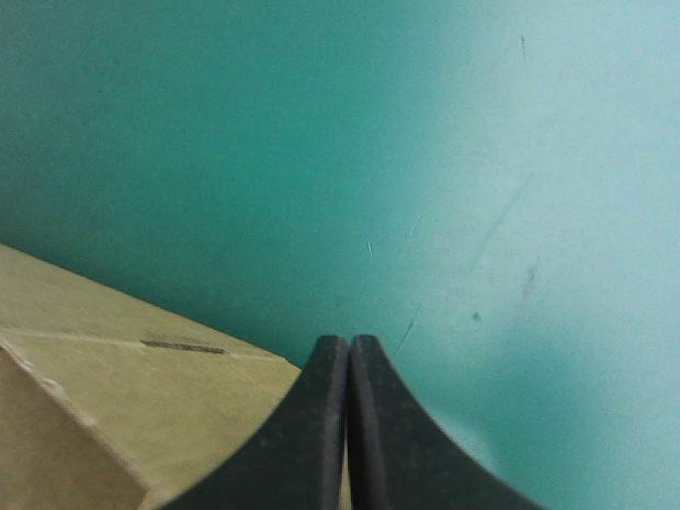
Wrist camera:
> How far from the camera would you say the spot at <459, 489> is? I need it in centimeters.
6.7 cm
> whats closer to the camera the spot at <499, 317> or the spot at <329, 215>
the spot at <499, 317>
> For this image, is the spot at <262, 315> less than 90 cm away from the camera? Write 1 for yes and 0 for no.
1
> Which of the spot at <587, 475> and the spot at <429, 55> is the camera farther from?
the spot at <429, 55>
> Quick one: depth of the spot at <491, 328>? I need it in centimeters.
30.3 cm
